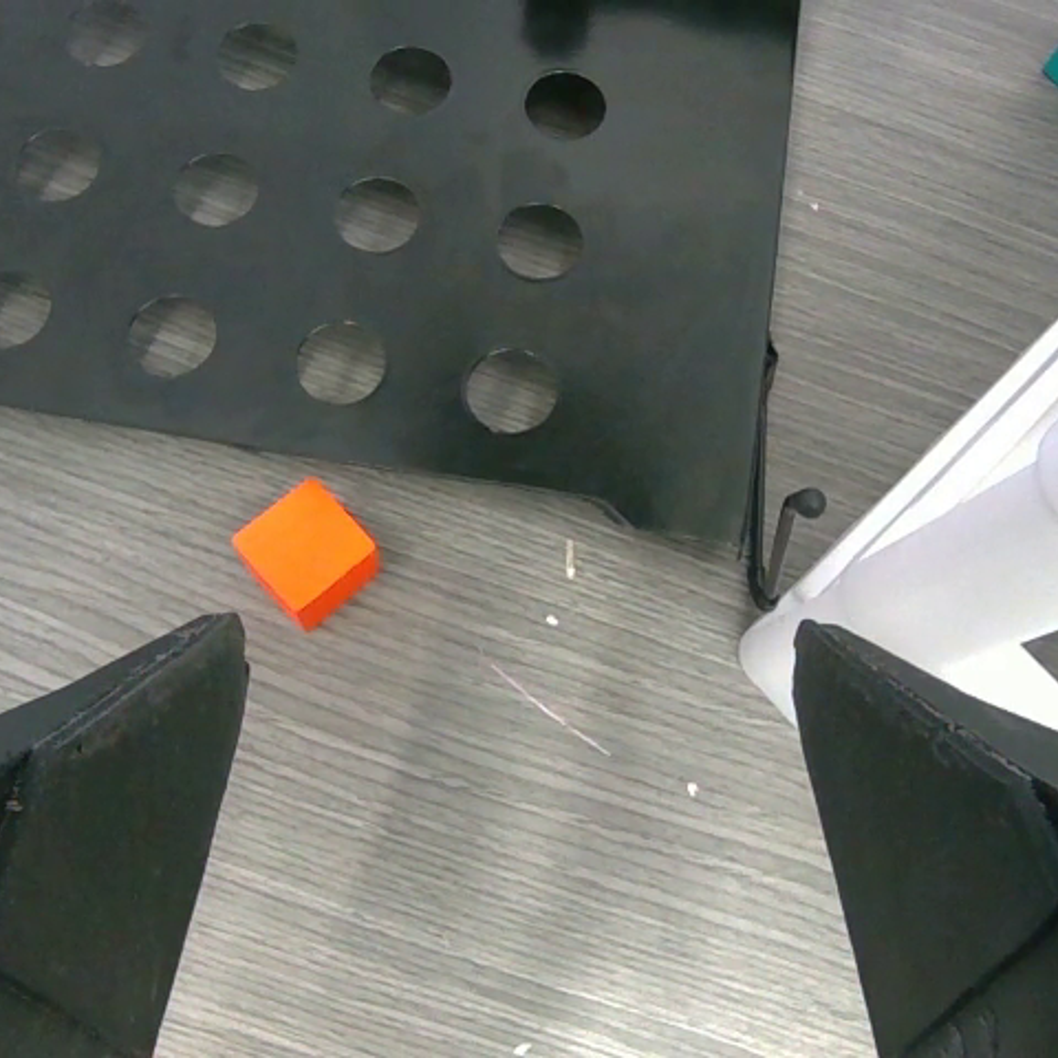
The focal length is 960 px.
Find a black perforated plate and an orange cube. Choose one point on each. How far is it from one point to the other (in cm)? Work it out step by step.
Black perforated plate: at (89, 192), depth ≈ 26.5 cm
Orange cube: at (309, 549), depth ≈ 22.5 cm
Offset in the image plane ≈ 12.2 cm
Depth offset = 26.5 − 22.5 = 4.0 cm
Distance = √(offset in the image plane² + depth offset²) = √(12.2² + 4.0²) = 12.8 cm
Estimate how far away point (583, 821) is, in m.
0.234
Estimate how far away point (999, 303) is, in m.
0.297
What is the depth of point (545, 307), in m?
0.270
